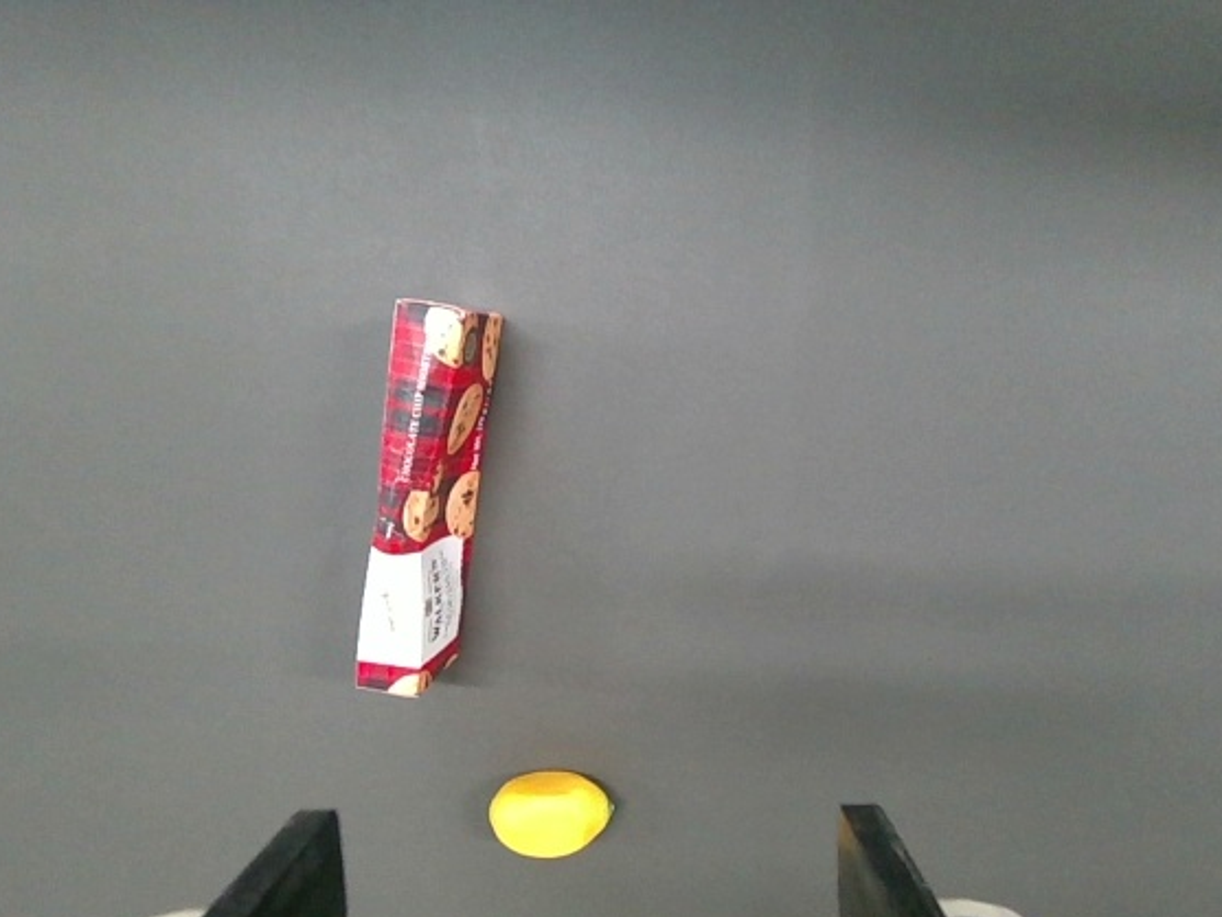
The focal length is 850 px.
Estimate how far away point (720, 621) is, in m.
0.583
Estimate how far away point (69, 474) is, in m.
0.552
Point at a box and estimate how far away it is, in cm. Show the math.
Pixel: (444, 356)
Endpoints: (401, 694), (450, 305)
Apparent size = sqrt((450 - 401)^2 + (694 - 305)^2) = 392 px
Physical size ≈ 22.8 cm
Distance = focal length * physical size / apparent size = 850 * 22.8 / 392 = 49.4 cm
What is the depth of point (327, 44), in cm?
50.3
